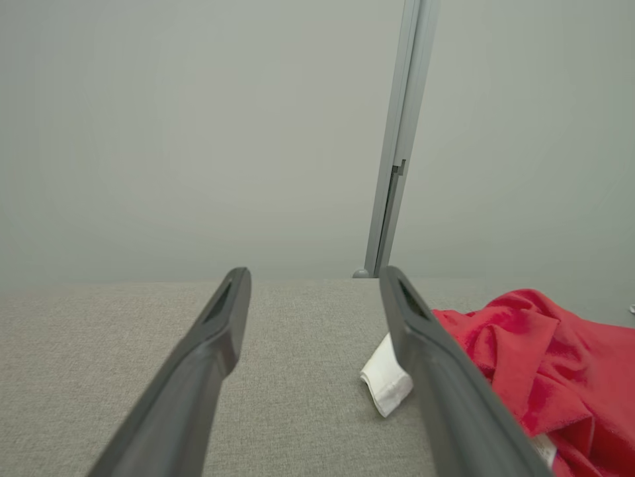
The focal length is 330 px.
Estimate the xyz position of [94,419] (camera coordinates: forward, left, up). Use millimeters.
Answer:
(227, 157, -128)

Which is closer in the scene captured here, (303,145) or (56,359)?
(56,359)

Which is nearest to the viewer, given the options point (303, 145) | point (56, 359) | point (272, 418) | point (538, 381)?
point (538, 381)

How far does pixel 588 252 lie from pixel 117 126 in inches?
45.66

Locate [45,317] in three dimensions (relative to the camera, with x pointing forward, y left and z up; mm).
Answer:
(343, 290, -85)

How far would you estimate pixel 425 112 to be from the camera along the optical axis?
2.184 feet

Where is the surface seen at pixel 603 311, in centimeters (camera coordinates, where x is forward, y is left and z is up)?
(43.0, -39.3, -10.0)

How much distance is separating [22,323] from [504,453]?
44.1cm

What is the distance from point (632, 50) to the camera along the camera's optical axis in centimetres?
66.4

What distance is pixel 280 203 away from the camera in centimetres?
67.9

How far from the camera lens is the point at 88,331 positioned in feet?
1.047

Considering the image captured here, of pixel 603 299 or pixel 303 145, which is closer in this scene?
pixel 603 299

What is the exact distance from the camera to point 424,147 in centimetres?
69.6

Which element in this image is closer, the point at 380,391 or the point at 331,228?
the point at 380,391

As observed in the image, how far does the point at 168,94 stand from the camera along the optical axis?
56.4 cm

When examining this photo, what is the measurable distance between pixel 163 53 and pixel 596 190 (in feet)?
3.335

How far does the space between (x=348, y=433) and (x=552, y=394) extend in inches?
5.20

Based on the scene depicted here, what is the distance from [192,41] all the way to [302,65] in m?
0.190

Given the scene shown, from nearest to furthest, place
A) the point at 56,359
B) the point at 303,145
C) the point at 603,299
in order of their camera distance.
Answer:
the point at 56,359, the point at 603,299, the point at 303,145

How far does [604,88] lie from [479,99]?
0.311 metres

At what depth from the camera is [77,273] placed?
2.165 ft

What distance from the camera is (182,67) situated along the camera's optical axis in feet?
1.809

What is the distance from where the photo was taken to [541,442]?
189mm
